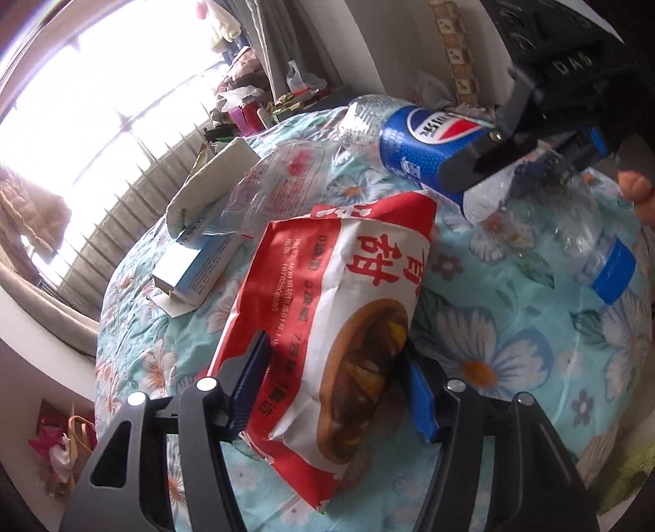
Can you tell how far the floral bedspread at pixel (511, 327) is from the camera (millimetres)? Roughly is fine. Use a full sentence. Answer: From where the picture was taken, the floral bedspread at pixel (511, 327) is about 96 millimeters away.
Camera distance of the spot at pixel (239, 75) (millimetres)? Roughly is fine. Use a full sentence. Answer: Along the camera's viewing axis, the spot at pixel (239, 75) is 1151 millimeters out.
Which is nearest the camera out of the spot at pixel (233, 200) and the red-and-white snack bag at pixel (339, 327)? Use a full sentence. Answer: Of the spot at pixel (233, 200) and the red-and-white snack bag at pixel (339, 327), the one in front from the camera's view is the red-and-white snack bag at pixel (339, 327).
Can you tell how far the spot at pixel (440, 398) is from the camera (millimetres)? Roughly is fine. Use a full sentence. Answer: The distance from the camera to the spot at pixel (440, 398) is 71 millimeters.
